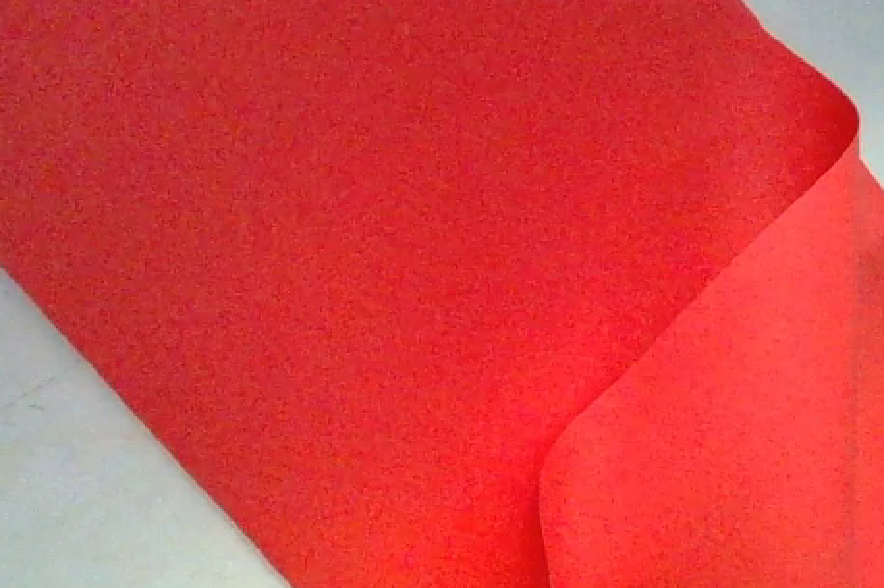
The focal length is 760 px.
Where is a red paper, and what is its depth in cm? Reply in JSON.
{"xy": [361, 203], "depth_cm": 9.4}
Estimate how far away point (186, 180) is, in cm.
8.9
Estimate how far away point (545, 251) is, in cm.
10.0
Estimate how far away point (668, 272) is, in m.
0.103
